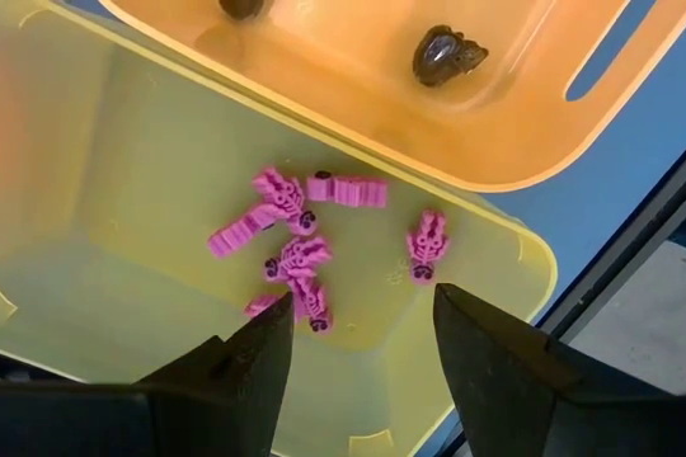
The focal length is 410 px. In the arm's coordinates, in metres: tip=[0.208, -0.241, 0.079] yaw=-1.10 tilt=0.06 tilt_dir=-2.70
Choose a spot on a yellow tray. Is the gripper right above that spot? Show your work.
Yellow tray: pixel (107, 156)
Where the gripper would land: (339, 201)
Offset right in the image ≈ -0.105 m
Offset up in the image ≈ 0.020 m
Image right, in the arm's axes = (cos(yaw), sin(yaw)) = (cos(-1.10), sin(-1.10)) = (0.454, -0.891)
Image up, in the arm's axes = (-sin(yaw), cos(yaw)) = (0.891, 0.454)
Move = offset right × image right + offset up × image up = -0.105 × (0.454, -0.891) + 0.020 × (0.891, 0.454) = (-0.030, 0.103) m
Target = tip + move = (0.208, -0.241) + (-0.030, 0.103) = (0.178, -0.138) m
Length of the move = √((-0.030)² + 0.103²) = 0.107 m
Lined up (within 0.02 m)? 0.107 ≥ 0.02, so no
